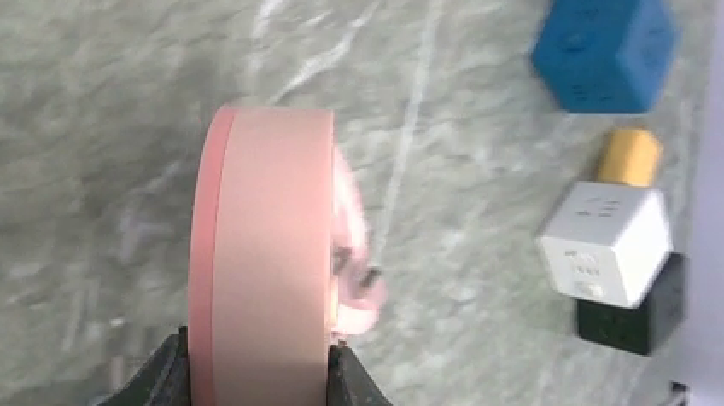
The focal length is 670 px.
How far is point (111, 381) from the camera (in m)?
0.272
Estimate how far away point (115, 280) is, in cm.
26.4
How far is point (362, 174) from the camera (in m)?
0.342
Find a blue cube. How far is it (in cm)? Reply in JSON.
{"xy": [601, 55], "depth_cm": 37.9}
